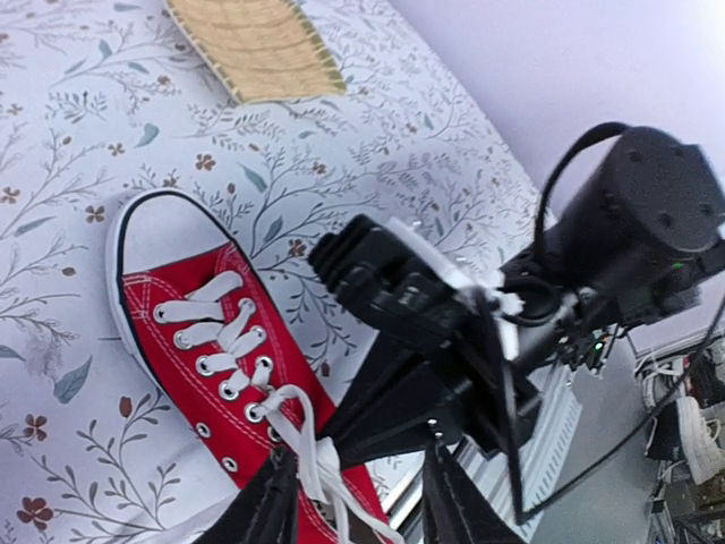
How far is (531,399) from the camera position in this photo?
0.138 m

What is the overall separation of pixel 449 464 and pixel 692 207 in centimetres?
12.9

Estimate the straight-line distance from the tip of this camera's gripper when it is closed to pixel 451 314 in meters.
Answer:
0.058

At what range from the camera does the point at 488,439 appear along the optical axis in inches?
6.68

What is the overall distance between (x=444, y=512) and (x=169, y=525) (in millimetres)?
175

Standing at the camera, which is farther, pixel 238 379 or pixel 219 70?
pixel 219 70

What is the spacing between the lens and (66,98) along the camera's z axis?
21.2 cm

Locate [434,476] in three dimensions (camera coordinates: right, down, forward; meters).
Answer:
(0.017, 0.047, 0.077)

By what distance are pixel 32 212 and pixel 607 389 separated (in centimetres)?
72.3

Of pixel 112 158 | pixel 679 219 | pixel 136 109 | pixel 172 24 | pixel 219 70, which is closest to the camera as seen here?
pixel 679 219

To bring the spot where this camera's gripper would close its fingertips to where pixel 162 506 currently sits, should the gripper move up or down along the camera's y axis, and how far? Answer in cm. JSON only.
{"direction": "down", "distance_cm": 7.7}

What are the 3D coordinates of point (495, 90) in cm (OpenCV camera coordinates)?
(25.4, -32.8, 63.9)

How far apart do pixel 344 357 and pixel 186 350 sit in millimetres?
129

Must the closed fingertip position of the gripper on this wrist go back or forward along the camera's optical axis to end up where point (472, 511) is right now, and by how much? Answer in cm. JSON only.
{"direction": "back", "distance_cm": 3.2}

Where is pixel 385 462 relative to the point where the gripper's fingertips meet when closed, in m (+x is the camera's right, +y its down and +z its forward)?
(0.018, 0.088, 0.158)

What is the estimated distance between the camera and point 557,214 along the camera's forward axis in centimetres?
65.7

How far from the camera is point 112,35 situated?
255mm

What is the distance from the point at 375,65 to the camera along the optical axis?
480mm

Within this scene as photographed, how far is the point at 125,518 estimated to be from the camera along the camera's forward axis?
0.147 m

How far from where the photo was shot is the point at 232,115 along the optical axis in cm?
30.0

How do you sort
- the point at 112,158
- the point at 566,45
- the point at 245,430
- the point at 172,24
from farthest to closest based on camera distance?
1. the point at 566,45
2. the point at 172,24
3. the point at 112,158
4. the point at 245,430

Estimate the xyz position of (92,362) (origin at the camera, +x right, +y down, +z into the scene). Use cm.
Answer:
(-14.6, 5.2, 17.2)

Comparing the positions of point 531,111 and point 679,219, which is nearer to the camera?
point 679,219

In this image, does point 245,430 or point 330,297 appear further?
point 330,297

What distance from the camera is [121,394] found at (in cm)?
17.5

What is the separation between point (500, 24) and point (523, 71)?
10.1 centimetres

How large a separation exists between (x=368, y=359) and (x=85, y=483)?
0.540 ft
